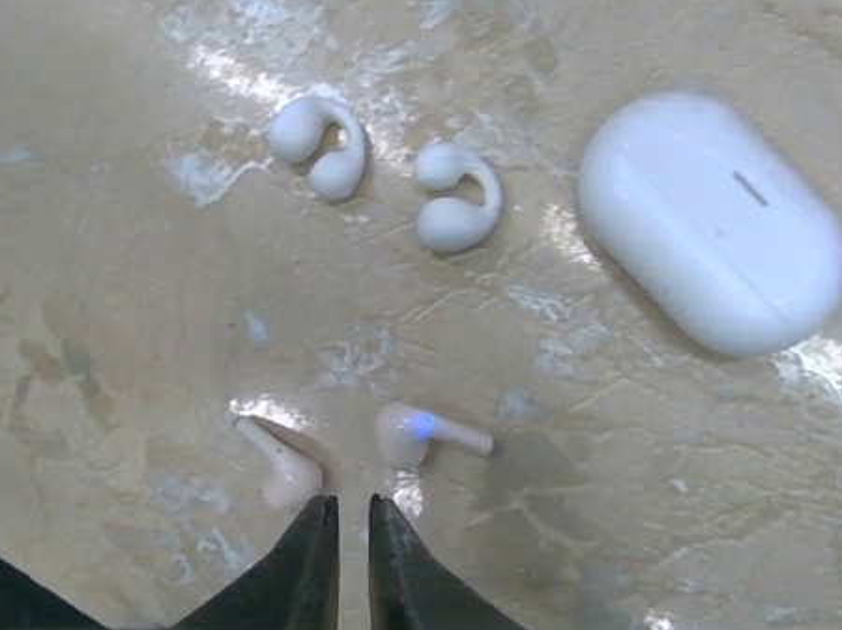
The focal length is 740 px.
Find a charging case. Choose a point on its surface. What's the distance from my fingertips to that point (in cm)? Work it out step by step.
Where the fingertips would meet: at (352, 513), depth: about 14.9 cm
Charging case: at (687, 197), depth: about 16.0 cm
Ahead = object depth - fingertip depth = 16.0 - 14.9 = 1.1 cm
Right of the fingertips: about 7.3 cm
Down from the fingertips: about -6.8 cm
Total distance = sqrt(ahead^2 + right^2 + down^2) = sqrt(1.1^2 + 7.3^2 + (-6.8)^2) = 10.0 cm
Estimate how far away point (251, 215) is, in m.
0.211
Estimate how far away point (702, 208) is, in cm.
15.9
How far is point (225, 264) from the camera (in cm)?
21.4
